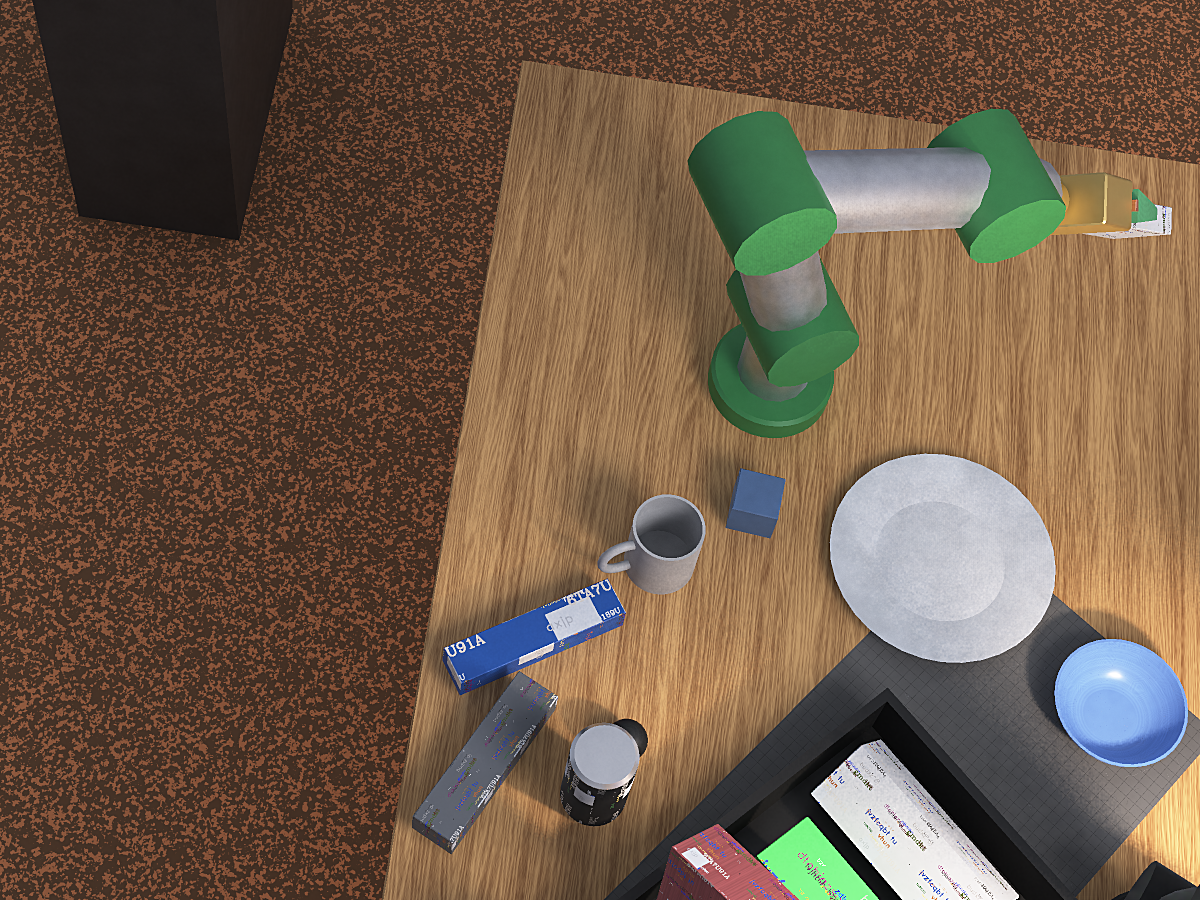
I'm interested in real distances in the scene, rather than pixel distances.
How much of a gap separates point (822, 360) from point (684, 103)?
18.17 inches

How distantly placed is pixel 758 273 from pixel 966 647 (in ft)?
1.620

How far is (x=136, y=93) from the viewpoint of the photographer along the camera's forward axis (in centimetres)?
291.8

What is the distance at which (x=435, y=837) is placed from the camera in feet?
6.725

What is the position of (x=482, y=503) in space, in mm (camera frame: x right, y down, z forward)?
(-124, 56, 2241)

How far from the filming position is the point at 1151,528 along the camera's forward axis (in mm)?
2304

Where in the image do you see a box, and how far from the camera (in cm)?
(533, 636), 214.0 cm

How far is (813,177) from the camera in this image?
193.4 centimetres

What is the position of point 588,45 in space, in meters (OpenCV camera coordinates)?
(-0.019, -0.657, 3.456)

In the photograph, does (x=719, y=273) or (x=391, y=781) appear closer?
(x=719, y=273)

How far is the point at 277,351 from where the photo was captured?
123.66 inches

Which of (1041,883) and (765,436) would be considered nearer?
(1041,883)

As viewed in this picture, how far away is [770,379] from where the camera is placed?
218.9cm

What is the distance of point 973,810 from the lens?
207.8cm

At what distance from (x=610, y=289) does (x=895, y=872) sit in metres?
0.730

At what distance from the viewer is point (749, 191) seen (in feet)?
6.258

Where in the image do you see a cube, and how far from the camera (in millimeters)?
[755,503], 2217 millimeters

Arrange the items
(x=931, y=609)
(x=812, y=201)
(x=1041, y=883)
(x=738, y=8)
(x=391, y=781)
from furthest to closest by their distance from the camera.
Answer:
(x=738, y=8), (x=391, y=781), (x=931, y=609), (x=1041, y=883), (x=812, y=201)

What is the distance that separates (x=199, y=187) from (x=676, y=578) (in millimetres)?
1247
